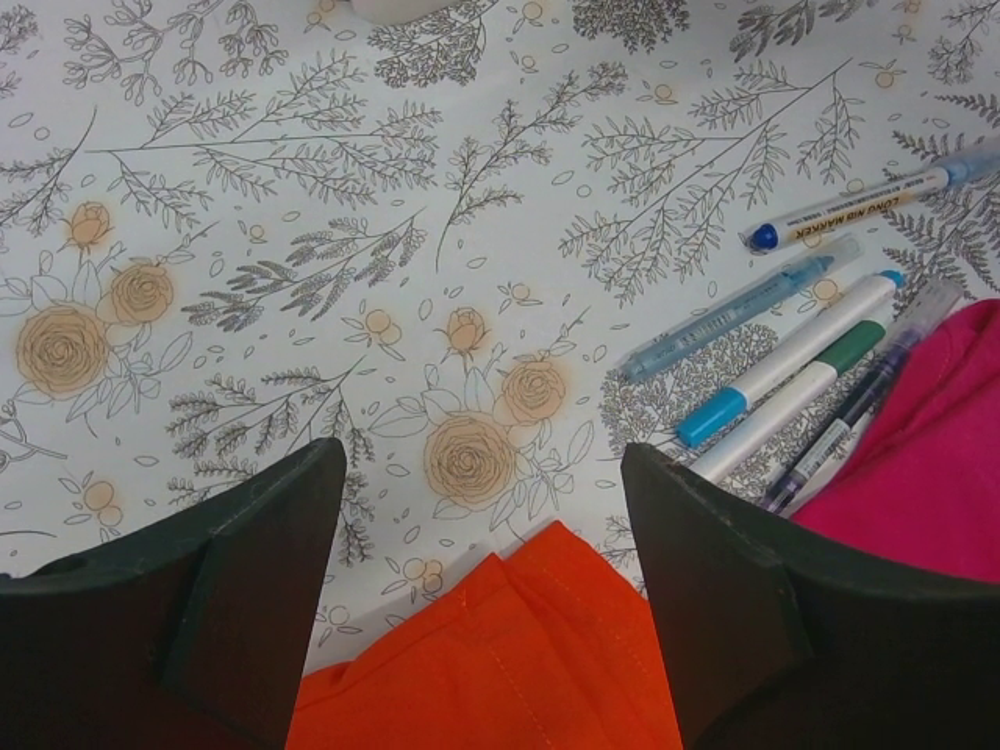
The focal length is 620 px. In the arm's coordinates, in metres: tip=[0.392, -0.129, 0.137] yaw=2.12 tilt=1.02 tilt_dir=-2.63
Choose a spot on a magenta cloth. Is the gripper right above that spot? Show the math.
Magenta cloth: at (914, 499)
Going straight down, the gripper lands at: (471, 460)
Gap right in the picture ≈ 0.184 m
Gap up in the picture ≈ -0.016 m
Picture right, in the arm's axes = (cos(yaw), sin(yaw)) = (cos(2.12), sin(2.12)) = (-0.522, 0.853)
Picture up, in the arm's axes = (-sin(yaw), cos(yaw)) = (-0.853, -0.522)
Move = gap right · picture right + gap up · picture up = 0.184 · (-0.522, 0.853) + (-0.016) · (-0.853, -0.522) = (-0.082, 0.165) m
Goal = tip + move = (0.392, -0.129) + (-0.082, 0.165) = (0.310, 0.036) m
Length of the move = √((-0.082)² + 0.165²) = 0.184 m
Lined up (within 0.02 m)? 0.184 ≥ 0.02, so no
